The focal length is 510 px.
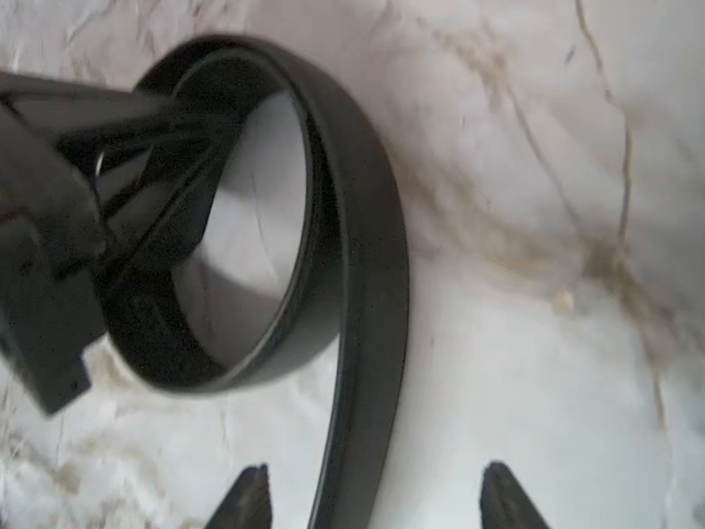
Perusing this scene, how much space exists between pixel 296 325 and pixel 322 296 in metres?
0.01

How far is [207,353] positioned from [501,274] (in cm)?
13.0

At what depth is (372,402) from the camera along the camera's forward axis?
6.22 inches

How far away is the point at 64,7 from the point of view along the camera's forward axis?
307 millimetres

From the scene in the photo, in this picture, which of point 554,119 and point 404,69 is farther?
point 404,69

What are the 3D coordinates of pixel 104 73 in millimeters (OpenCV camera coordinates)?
(-137, -99, 278)

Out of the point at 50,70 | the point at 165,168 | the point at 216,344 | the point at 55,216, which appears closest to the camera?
the point at 55,216

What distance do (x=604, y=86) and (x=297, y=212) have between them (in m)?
0.11

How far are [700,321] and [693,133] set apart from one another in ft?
0.14

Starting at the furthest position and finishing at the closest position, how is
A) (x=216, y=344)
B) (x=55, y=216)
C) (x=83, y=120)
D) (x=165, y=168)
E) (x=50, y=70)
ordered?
(x=50, y=70)
(x=216, y=344)
(x=165, y=168)
(x=83, y=120)
(x=55, y=216)

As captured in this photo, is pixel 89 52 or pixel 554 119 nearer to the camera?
pixel 554 119

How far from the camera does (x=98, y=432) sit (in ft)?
0.87

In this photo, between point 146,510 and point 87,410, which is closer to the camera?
point 146,510

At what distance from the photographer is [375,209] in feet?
0.51

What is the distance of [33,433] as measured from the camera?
302mm

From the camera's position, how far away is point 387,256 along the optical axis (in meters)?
0.15

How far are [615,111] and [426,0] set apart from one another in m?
0.07

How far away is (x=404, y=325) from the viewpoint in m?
0.16

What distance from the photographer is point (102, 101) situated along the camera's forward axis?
16.4 cm

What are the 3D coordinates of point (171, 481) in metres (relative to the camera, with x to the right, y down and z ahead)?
(-0.076, 0.084, 0.232)

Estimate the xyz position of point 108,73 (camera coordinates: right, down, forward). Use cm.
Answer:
(-13.3, -9.9, 27.6)

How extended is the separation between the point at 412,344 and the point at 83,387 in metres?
0.10

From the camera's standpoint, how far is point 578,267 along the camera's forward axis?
13.6cm
